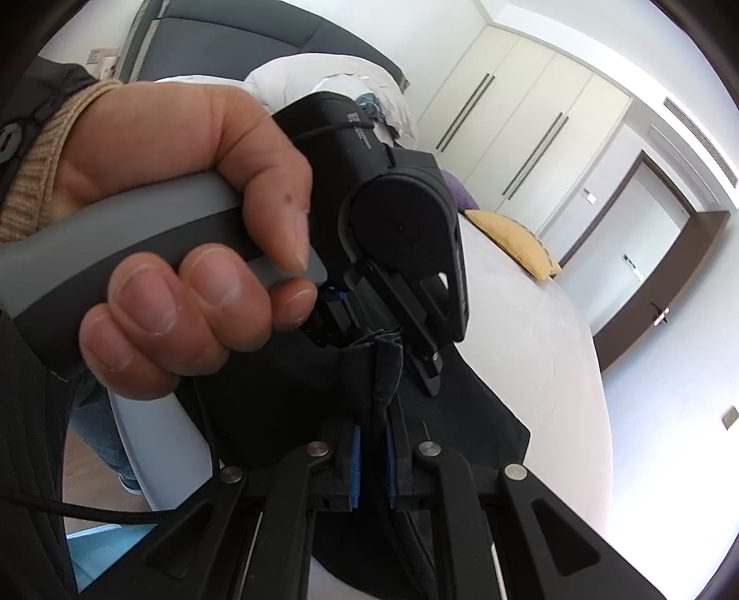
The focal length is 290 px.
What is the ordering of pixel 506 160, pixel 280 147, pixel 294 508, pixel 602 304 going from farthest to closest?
1. pixel 602 304
2. pixel 506 160
3. pixel 280 147
4. pixel 294 508

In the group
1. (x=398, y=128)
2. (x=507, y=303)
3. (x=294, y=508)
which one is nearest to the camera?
(x=294, y=508)

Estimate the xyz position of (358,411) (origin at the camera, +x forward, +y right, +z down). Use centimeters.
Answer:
(9.6, -0.3, 3.1)

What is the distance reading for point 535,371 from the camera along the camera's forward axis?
0.38 meters

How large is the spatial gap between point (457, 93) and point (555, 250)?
77.47 inches

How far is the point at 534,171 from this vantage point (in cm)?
198.6

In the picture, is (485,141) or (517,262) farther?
(485,141)

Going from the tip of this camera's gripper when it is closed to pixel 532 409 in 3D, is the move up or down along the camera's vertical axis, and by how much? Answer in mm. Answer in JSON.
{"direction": "down", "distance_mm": 74}

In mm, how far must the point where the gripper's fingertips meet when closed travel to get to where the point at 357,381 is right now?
37

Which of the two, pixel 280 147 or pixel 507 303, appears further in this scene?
pixel 507 303

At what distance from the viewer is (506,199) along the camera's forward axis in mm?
2217

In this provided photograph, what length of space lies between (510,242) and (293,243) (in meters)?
1.16

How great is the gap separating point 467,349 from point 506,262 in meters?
0.69

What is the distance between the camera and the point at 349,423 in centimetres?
9.3

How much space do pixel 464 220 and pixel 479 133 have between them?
1862 mm

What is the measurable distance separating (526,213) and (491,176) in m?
0.48

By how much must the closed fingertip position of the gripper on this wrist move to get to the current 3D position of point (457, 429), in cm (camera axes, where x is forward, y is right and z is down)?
(8.4, 7.1, 5.2)

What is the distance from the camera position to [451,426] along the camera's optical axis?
21.2 cm

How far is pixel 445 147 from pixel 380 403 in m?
2.94

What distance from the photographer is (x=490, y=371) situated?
0.32 meters

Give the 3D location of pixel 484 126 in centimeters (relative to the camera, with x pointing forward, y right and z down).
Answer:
(207.1, 110.3, -185.6)

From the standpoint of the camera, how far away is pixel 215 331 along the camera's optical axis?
0.07 metres

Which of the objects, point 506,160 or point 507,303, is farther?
point 506,160

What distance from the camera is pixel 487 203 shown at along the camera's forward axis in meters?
2.32

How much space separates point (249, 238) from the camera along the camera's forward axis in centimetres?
8.5

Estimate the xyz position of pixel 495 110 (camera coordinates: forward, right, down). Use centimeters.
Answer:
(195.2, 120.8, -202.1)

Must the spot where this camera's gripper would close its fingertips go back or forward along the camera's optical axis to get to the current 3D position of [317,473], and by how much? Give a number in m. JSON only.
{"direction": "back", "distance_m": 0.056}
